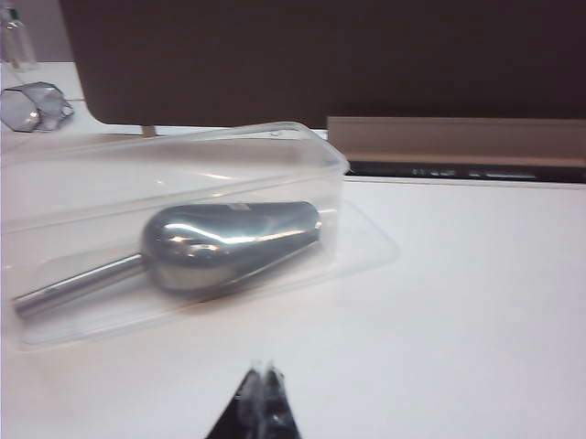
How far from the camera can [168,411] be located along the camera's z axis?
26.2 centimetres

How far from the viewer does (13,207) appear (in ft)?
1.68

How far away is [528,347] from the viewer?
302 mm

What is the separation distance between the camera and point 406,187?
543mm

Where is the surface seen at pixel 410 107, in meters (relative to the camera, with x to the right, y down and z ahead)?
(0.164, -0.162, 0.611)

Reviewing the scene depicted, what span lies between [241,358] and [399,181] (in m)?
0.35

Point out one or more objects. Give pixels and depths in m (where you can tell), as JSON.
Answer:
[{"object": "scoop", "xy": [229, 241], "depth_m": 0.354}, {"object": "box wall", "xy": [183, 141]}]

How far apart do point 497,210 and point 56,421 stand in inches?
18.09

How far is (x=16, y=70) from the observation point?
117.8cm

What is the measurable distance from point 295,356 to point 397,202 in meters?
0.27

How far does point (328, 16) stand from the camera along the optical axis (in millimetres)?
563

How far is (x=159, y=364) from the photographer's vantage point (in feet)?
0.97

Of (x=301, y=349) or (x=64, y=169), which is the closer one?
(x=301, y=349)

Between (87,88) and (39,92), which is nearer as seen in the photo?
(87,88)

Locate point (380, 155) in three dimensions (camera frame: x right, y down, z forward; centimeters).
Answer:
(12.6, -9.7, 63.9)

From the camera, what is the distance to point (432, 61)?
0.57 metres

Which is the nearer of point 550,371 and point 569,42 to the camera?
point 550,371

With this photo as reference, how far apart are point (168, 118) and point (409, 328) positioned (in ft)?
1.76
